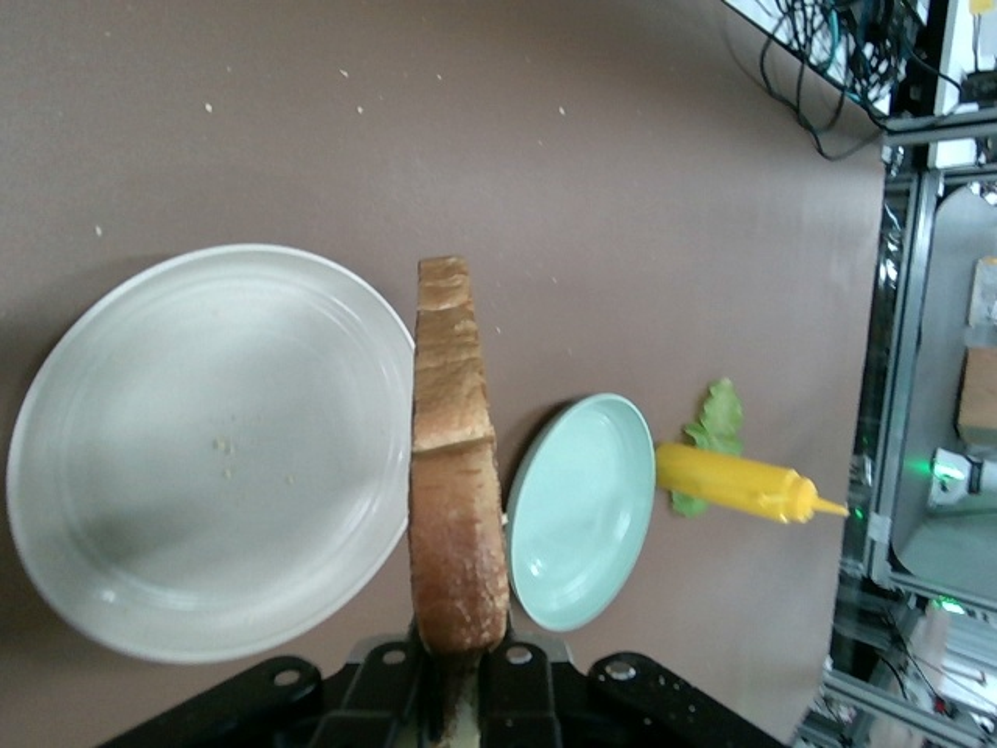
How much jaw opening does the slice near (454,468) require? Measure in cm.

The slice near (454,468) is roughly 1.7 centimetres across.

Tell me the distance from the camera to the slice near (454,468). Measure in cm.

The z-distance from the camera to the slice near (454,468) is 12.2 centimetres.

